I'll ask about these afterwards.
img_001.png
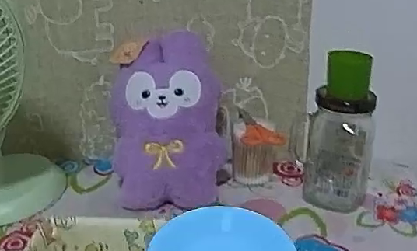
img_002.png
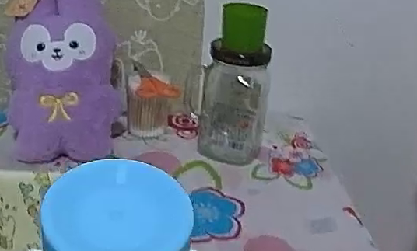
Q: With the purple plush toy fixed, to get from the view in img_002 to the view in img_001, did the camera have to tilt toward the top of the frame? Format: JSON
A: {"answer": "yes"}
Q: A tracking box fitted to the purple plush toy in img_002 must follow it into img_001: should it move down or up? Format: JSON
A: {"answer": "down"}
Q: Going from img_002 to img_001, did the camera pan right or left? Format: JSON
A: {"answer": "left"}
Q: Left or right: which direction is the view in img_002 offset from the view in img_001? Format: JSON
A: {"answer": "right"}
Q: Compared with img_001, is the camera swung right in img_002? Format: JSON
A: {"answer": "yes"}
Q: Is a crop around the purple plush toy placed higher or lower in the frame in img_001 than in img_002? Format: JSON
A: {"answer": "lower"}
